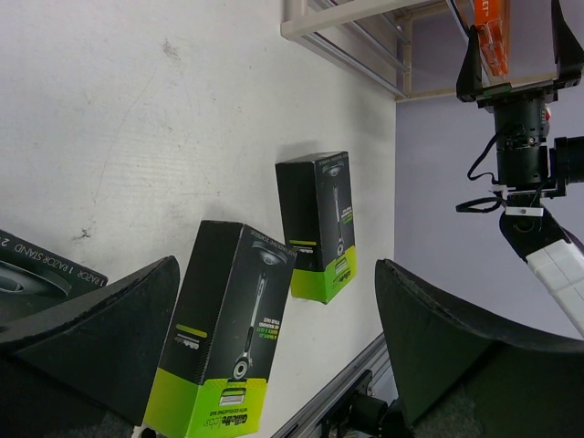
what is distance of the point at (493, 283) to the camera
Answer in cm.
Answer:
I'd say 78.7 centimetres.
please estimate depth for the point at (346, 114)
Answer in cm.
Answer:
Looks like 59.8 centimetres.
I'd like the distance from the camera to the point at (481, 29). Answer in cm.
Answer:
Depth: 44.6 centimetres.
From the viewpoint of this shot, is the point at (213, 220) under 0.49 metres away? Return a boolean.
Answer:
true
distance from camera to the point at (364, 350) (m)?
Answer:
0.727 metres or so.
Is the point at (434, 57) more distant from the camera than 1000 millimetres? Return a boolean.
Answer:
false
